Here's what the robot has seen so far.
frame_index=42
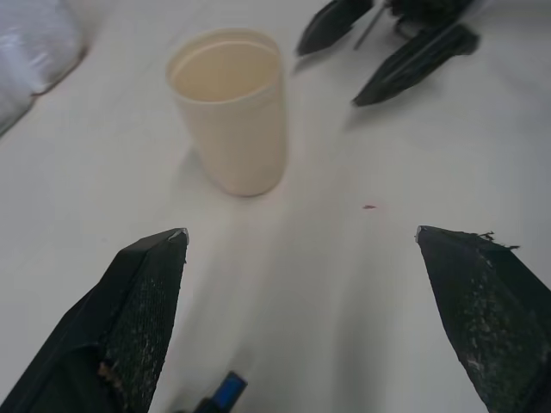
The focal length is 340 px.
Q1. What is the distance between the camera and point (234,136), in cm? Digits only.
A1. 18.1

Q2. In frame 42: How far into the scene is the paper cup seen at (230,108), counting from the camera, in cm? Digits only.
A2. 16.4

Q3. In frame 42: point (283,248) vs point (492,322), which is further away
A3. point (283,248)

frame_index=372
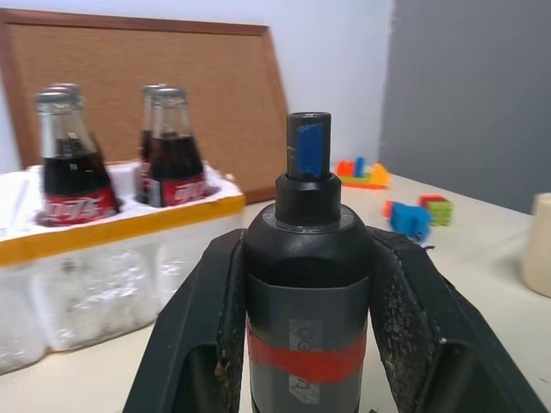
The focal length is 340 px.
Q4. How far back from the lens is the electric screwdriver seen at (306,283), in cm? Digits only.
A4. 7.7

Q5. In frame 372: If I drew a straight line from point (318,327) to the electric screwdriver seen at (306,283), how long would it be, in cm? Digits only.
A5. 1.2

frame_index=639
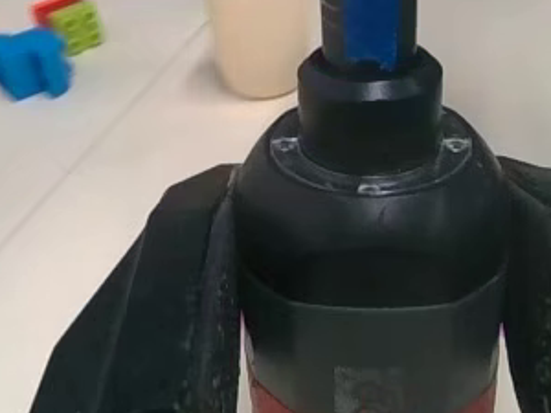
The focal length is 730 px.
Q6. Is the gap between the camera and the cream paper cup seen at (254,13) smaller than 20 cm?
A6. No

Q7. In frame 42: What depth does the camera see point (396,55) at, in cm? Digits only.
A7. 20.8

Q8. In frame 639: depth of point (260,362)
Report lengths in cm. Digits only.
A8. 9.1

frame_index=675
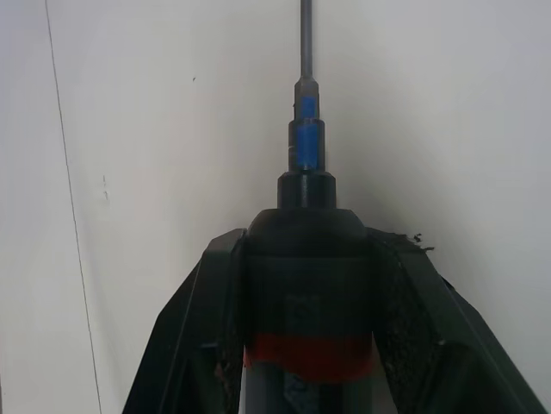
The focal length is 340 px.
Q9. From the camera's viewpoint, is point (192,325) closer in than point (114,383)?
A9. Yes

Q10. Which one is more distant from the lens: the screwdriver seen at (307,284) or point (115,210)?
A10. point (115,210)

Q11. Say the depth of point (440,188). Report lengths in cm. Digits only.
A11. 9.3

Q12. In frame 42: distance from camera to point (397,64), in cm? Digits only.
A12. 20.5

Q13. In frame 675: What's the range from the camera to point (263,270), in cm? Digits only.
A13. 8.1

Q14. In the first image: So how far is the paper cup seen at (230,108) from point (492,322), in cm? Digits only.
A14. 13.6

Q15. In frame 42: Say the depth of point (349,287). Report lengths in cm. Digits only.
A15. 18.2

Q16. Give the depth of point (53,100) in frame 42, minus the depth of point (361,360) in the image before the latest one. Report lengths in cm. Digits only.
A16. 22.0

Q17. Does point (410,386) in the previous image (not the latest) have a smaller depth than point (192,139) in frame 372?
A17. Yes

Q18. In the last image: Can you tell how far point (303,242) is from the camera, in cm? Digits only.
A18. 8.0

